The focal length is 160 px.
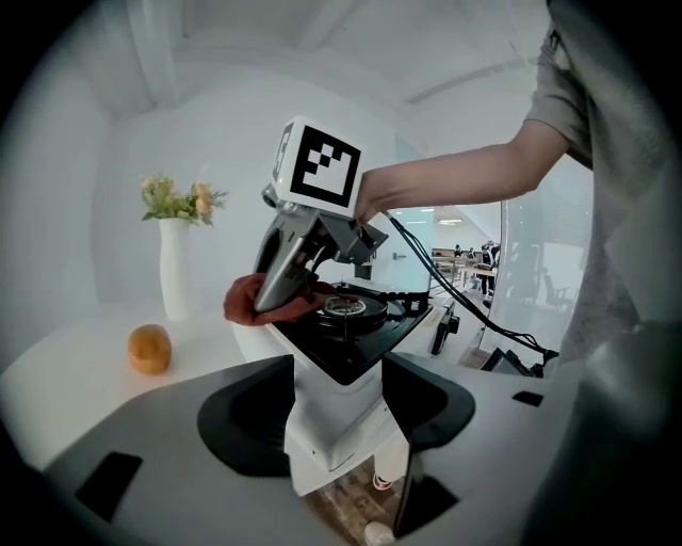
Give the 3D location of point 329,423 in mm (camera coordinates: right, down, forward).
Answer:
(-8, 101, 86)

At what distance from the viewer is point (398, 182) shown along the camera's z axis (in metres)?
0.152

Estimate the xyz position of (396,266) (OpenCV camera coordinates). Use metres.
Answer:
(0.594, -0.098, 1.682)

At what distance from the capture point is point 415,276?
1918 mm

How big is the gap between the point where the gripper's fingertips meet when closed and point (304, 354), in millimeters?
43

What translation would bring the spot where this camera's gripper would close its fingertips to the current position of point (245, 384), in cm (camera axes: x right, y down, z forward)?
(-5.3, -0.2, -4.9)

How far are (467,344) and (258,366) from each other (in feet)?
1.053

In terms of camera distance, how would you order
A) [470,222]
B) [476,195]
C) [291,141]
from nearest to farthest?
[291,141], [476,195], [470,222]

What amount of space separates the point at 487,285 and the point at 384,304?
12.751 ft

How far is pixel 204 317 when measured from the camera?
31.5 centimetres

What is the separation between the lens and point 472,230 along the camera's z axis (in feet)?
10.055

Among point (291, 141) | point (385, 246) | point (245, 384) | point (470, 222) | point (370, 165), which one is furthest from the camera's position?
point (470, 222)

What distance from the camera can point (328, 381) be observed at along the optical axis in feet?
0.341

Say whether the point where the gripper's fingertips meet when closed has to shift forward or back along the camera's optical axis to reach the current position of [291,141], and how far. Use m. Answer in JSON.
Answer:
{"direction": "back", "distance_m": 0.020}

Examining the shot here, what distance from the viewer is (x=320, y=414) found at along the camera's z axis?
0.091 m

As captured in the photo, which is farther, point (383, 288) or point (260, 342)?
point (383, 288)

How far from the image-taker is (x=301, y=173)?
102 mm

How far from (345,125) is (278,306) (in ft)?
5.215

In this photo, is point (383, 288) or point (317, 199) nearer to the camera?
point (317, 199)

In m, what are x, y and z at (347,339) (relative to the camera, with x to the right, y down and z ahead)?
(0.006, 0.062, 0.147)

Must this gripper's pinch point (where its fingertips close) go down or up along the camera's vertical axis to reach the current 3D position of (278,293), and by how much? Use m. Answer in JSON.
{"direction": "up", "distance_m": 0.035}

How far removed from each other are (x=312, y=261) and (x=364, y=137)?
5.331 ft

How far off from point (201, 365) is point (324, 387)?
206 millimetres

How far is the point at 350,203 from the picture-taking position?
0.426 feet

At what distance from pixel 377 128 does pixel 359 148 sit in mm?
1788

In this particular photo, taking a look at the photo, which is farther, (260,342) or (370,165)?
(370,165)

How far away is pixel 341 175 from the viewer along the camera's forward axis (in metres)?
0.116
